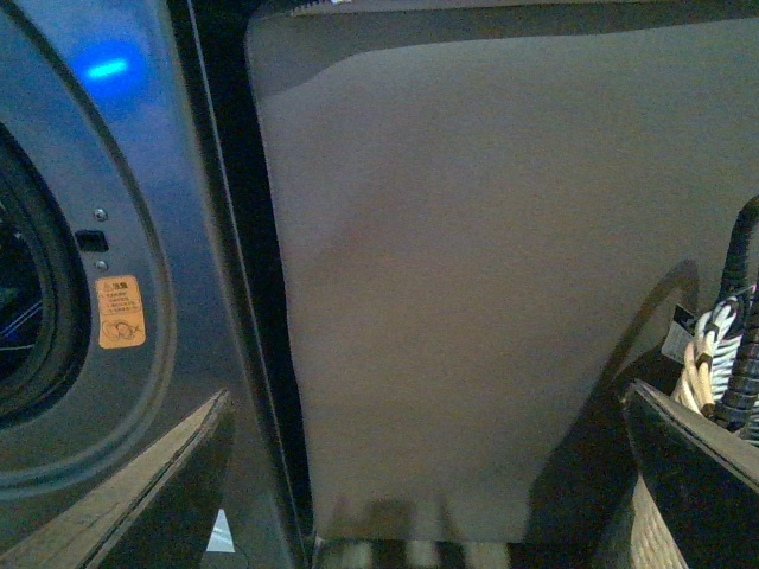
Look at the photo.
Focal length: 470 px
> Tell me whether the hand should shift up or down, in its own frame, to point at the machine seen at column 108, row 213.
down
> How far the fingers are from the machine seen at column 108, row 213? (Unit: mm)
280
